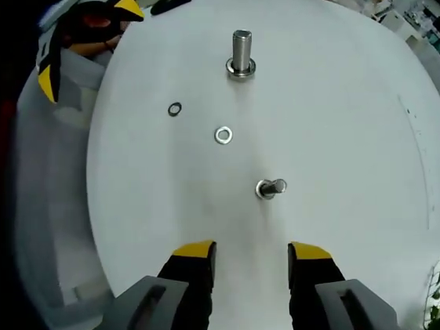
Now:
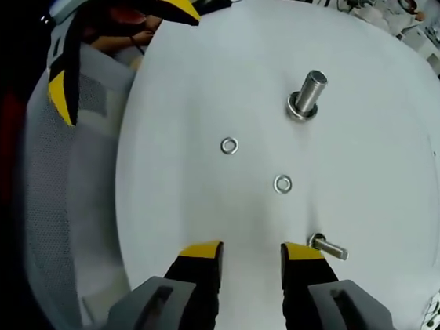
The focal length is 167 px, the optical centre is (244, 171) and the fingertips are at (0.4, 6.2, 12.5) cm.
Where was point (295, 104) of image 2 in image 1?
[233, 66]
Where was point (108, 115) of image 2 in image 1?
[83, 109]
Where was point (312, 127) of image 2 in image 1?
[254, 86]
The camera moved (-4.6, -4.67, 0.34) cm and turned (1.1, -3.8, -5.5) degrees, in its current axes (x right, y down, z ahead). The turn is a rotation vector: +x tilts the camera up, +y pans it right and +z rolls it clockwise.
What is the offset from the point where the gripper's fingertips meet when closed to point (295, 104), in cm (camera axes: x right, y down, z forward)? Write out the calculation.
Same point in image 1: (233, 66)
Lens distortion: too large to triangulate
Depth by eye ~ 16.8 cm
Right of the camera ~ 5.6 cm
Down from the camera ~ -7.4 cm
From the fingertips = (right, down, depth) - fingertips = (5.6, -7.4, 16.8) - (0.4, 6.2, 12.5) = (5.2, -13.6, 4.3) cm
Would the fingertips close on that exact spot? no
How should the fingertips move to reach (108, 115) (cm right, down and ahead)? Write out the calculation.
Same point in image 1: (83, 109)
Lens distortion: too large to triangulate
Depth by eye ~ 17.9 cm
Right of the camera ~ -20.7 cm
Down from the camera ~ -8.5 cm
From the fingertips = (right, down, depth) - fingertips = (-20.7, -8.5, 17.9) - (0.4, 6.2, 12.5) = (-21.1, -14.7, 5.4) cm
Would the fingertips close on that exact spot? no
